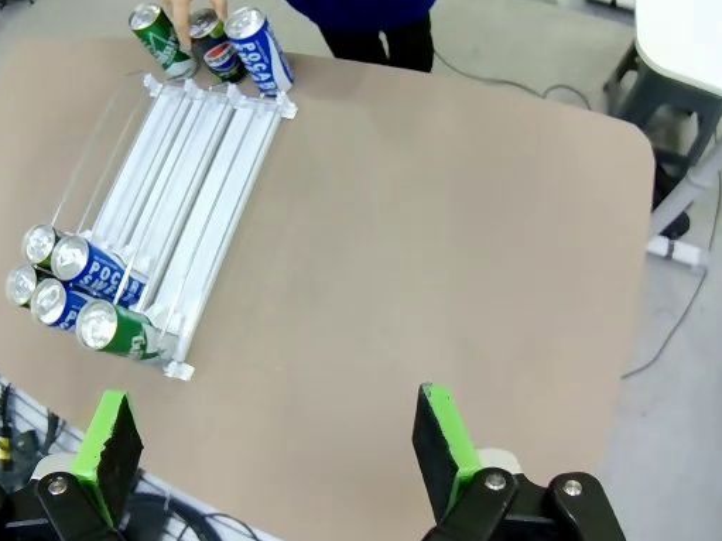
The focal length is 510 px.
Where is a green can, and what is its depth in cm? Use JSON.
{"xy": [112, 329], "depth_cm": 48.2}
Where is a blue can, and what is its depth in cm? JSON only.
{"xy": [55, 305], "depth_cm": 51.2}
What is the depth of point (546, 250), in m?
0.525
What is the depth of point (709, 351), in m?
1.157
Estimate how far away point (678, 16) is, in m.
0.570
